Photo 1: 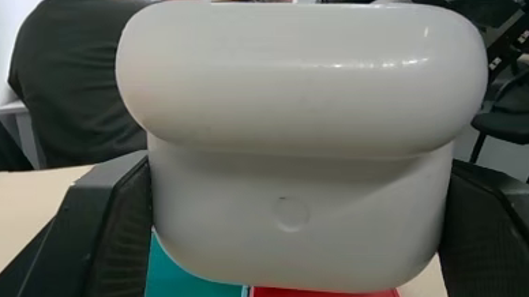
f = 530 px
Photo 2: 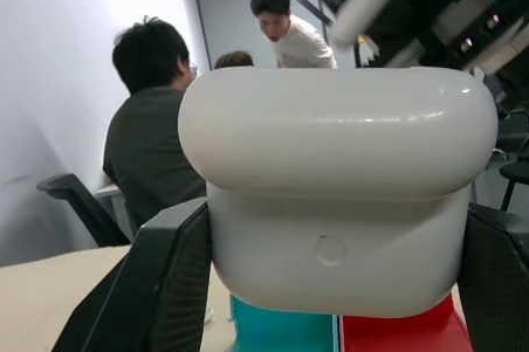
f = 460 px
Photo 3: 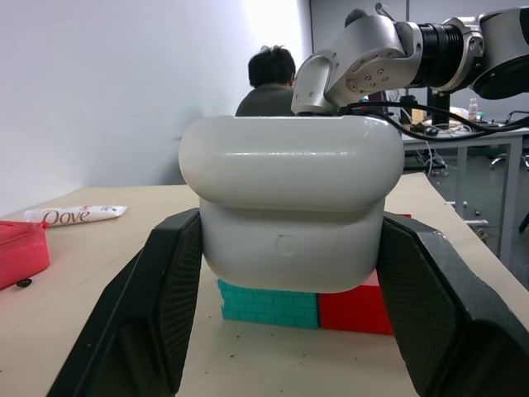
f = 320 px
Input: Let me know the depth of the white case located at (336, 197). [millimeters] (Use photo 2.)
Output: 80
